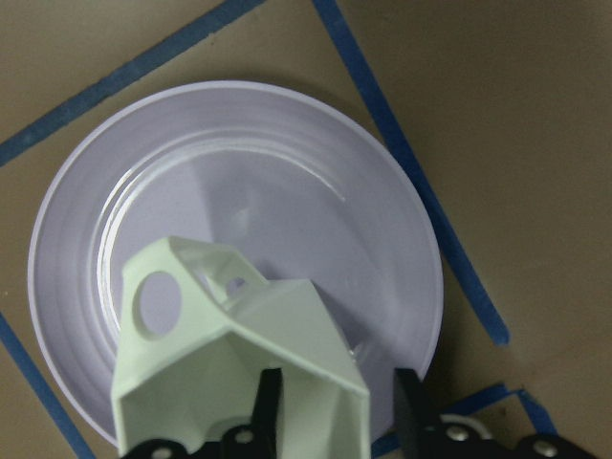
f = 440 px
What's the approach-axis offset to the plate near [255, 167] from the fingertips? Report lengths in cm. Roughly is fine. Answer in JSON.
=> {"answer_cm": 7}
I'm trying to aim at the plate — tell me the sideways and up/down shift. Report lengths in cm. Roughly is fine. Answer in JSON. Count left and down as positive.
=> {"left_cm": 4, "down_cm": -8}
